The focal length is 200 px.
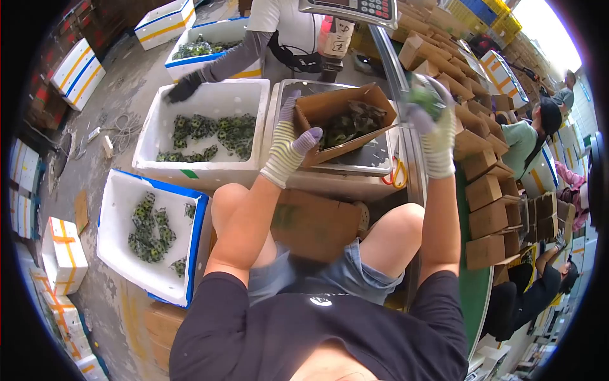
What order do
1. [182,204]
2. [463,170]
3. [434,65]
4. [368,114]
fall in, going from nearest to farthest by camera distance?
[368,114]
[434,65]
[463,170]
[182,204]

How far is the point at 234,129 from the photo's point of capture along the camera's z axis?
83.1cm

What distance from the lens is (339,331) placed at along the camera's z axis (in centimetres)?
19.5

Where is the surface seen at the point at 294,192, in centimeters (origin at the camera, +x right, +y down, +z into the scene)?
(-4.5, 3.4, 70.3)

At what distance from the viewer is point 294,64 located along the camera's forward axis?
775 millimetres

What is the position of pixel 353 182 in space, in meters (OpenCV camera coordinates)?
(0.149, -0.003, 0.618)

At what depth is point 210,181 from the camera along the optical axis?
0.633m

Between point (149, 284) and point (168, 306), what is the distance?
101 millimetres

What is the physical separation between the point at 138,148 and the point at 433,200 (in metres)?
0.863

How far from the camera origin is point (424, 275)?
0.952 feet

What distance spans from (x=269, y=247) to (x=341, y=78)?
1.132 metres

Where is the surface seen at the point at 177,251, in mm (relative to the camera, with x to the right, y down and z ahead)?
(-574, 303, 684)

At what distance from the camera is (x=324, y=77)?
0.586 meters

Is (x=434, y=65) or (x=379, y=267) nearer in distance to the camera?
(x=379, y=267)

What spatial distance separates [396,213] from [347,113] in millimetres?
271

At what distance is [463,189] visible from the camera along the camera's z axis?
0.601 m

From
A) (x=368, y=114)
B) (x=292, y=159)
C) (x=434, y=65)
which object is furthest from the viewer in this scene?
(x=434, y=65)

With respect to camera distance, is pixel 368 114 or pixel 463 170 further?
pixel 463 170

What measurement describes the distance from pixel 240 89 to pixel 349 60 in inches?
34.02

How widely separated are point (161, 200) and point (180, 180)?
0.239 metres

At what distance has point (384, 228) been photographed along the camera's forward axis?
1.464ft

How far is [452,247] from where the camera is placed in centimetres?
26.9
